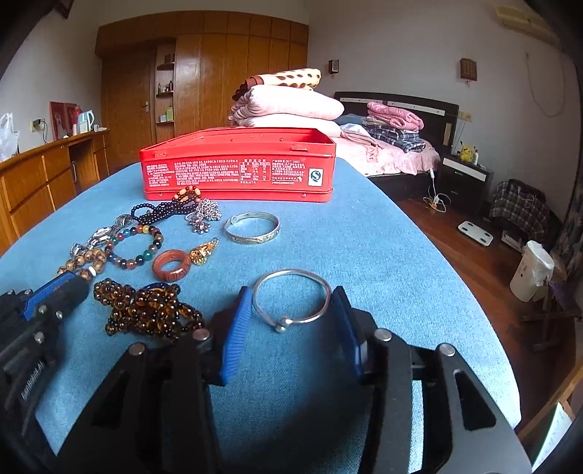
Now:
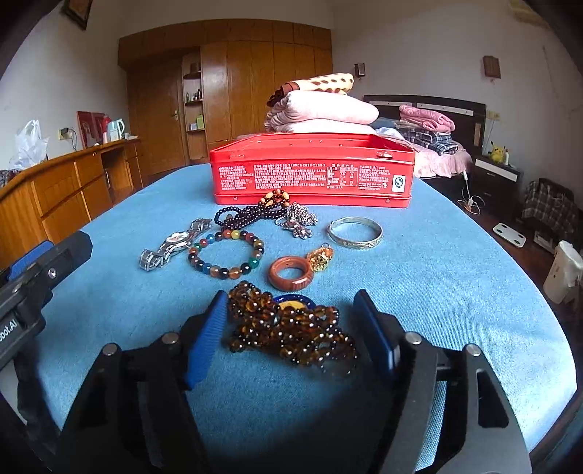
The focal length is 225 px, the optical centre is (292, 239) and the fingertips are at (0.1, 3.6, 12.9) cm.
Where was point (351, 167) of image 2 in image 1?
[263, 161]
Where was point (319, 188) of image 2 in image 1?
[233, 183]
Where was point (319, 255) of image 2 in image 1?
[199, 249]
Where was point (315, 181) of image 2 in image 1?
[229, 176]
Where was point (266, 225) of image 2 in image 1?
[177, 221]
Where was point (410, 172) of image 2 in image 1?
[329, 166]
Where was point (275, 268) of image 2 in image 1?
[158, 261]
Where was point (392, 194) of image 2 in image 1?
[308, 189]
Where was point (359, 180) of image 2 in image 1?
[272, 174]
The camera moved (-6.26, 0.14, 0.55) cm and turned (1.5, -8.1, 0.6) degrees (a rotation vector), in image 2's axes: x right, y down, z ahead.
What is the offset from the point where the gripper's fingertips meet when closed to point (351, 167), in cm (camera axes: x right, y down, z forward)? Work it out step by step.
Same point in image 1: (263, 161)
Lens distortion: too large to triangulate
Depth ≈ 22.7 cm
Right of the camera ≈ 6.4 cm
Down from the camera ≈ -7.8 cm
From the fingertips = (right, down, depth) − fingertips = (6.4, -7.8, 22.7) − (0.1, 3.6, 12.9) = (6.3, -11.4, 9.8) cm
Between the fingers? no
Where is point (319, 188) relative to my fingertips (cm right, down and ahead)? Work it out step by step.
Same point in image 1: (233, 183)
Lens distortion: too large to triangulate
Depth ≈ 24.4 cm
Right of the camera ≈ 3.1 cm
Down from the camera ≈ -5.7 cm
From the fingertips = (right, down, depth) − fingertips = (3.1, -5.7, 24.4) − (0.1, 3.6, 12.9) = (3.0, -9.3, 11.5) cm
Between the fingers? no
